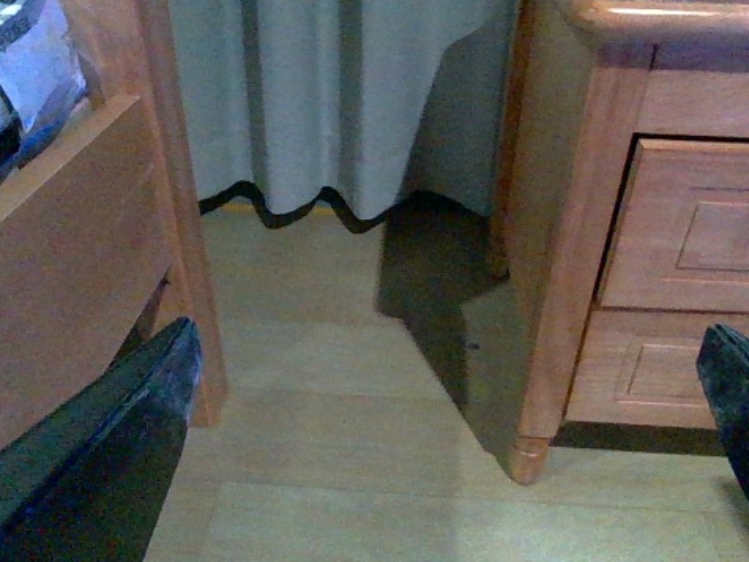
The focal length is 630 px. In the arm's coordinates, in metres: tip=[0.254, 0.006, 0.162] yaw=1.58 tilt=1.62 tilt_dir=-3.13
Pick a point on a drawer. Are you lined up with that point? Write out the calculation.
Drawer: at (729, 228)
Going straight down, the gripper lands: below the picture
Offset right in the picture ~ 0.241 m
Offset up in the picture ~ 0.314 m
Picture right, in the arm's axes = (cos(yaw), sin(yaw)) = (cos(1.58), sin(1.58)) = (-0.009, 1.000)
Picture up, in the arm's axes = (-sin(yaw), cos(yaw)) = (-1.000, -0.009)
Move = offset right * picture right + offset up * picture up = 0.241 * (-0.009, 1.000) + 0.314 * (-1.000, -0.009) = (-0.316, 0.238) m
Target = tip + move = (0.254, 0.006) + (-0.316, 0.238) = (-0.062, 0.244) m
Length of the move = sqrt((-0.316)**2 + 0.238**2) = 0.396 m
Lined up (within 0.02 m)? 0.396 >= 0.02, so no
